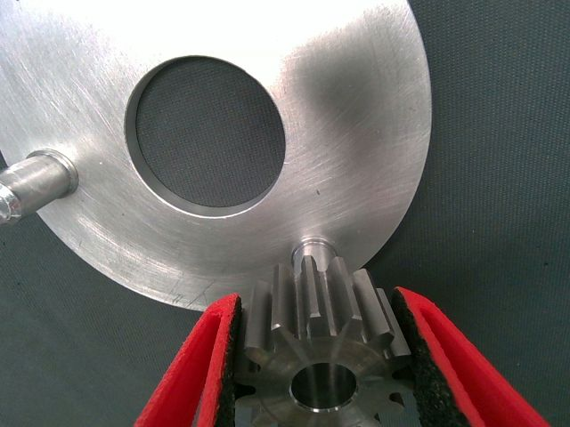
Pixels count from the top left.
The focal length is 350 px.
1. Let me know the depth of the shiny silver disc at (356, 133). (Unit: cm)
Its depth is about 10.3cm.
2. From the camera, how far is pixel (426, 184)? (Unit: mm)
Roughly 117mm from the viewpoint.
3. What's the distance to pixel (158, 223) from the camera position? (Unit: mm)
119mm.
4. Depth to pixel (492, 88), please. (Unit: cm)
It's 10.0cm away.
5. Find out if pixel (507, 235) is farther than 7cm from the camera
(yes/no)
yes
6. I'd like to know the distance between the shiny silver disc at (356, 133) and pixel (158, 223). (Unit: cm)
7.3cm
